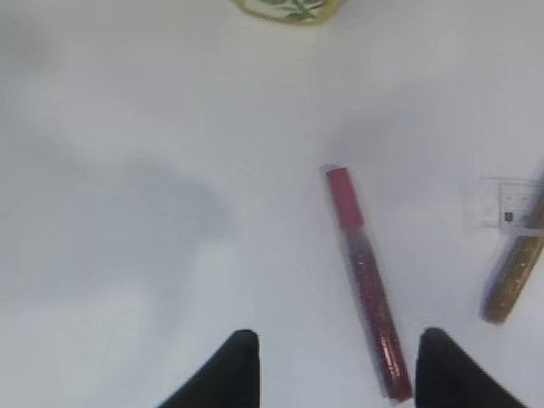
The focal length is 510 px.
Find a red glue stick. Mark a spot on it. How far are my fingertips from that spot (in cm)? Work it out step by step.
Where the fingertips would meet: pixel (339, 364), depth ≈ 12.0 cm
Red glue stick: pixel (368, 283), depth ≈ 26.7 cm
Ahead = object depth - fingertip depth = 26.7 - 12.0 = 14.7 cm
Right of the fingertips ≈ 1.8 cm
Down from the fingertips ≈ -0.4 cm
Straight-line distance = √(ahead² + right² + down²) = √(14.7² + 1.8² + (-0.4)²) = 14.8 cm
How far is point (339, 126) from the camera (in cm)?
27.8
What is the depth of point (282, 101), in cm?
27.2
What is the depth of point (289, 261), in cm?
26.8
